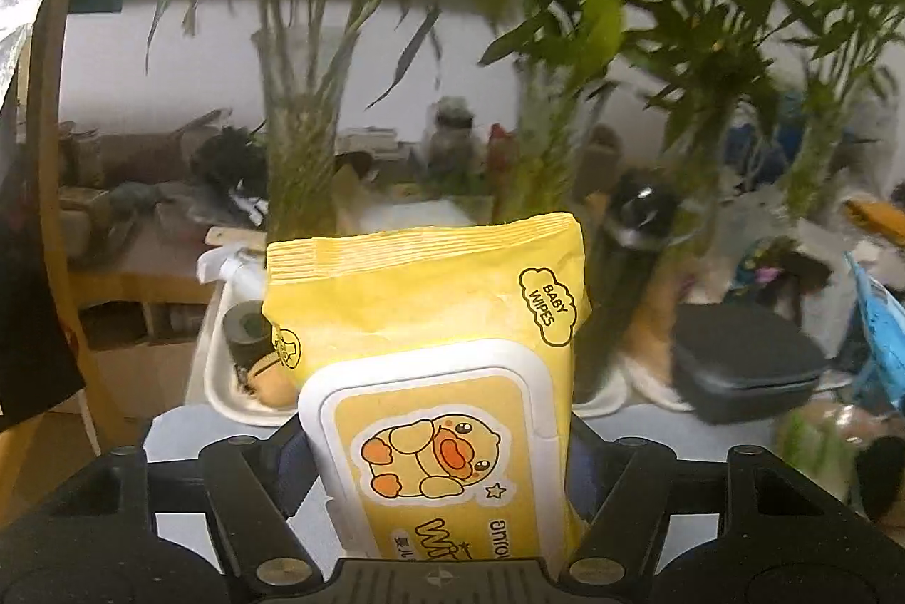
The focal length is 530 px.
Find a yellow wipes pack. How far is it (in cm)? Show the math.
Location: (425, 346)
Opposite edges: (299, 413), (570, 391)
Size in pixels = √((570 - 299)² + (413 - 391)²) = 272 px
Actual size ≈ 5.8 cm
Depth = focal length · actual size / size in pixels = 530 · 5.8 / 272 = 11.3 cm
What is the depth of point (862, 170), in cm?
100.3
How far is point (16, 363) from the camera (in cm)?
40.3
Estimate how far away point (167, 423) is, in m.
0.422
